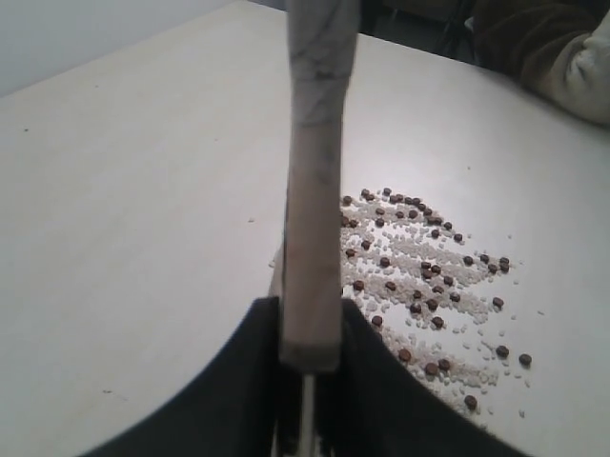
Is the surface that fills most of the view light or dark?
Light
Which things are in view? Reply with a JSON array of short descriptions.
["pale upright bar-like object", "dark round beads", "small pale grains", "white surface", "dark fabric", "blurry black object"]
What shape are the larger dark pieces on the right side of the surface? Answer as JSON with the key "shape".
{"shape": "round"}
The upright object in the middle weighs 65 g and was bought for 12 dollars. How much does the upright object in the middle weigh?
It weighs 65 g.
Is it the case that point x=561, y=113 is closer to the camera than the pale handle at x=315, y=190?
Nope.
